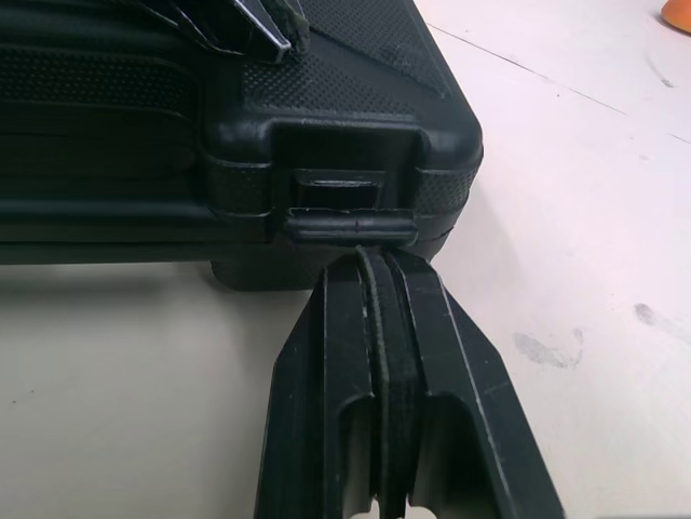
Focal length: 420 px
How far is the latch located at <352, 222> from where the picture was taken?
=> Looks like 8.8 centimetres.
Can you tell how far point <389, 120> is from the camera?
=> The camera is 8.6 centimetres from point <389, 120>.
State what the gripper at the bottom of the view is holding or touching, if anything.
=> Its closed tips are at the latch on the front of the black case, and it doesn't appear to be holding anything.
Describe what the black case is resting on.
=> The black case is on a pale, smudged surface.
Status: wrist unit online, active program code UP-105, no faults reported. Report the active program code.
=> UP-105
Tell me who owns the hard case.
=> Can't tell from the photo.
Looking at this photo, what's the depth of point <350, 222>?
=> I'd estimate 8.8 centimetres.
